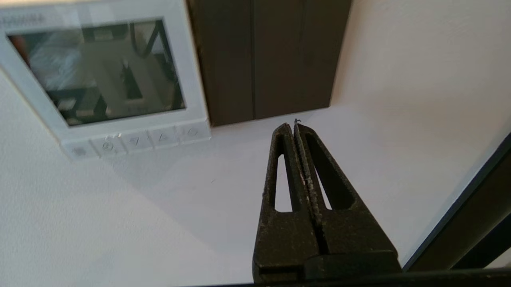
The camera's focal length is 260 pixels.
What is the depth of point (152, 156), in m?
0.197
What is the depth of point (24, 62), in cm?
11.9
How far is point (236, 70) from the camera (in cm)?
15.3
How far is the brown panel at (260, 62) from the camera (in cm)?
16.4
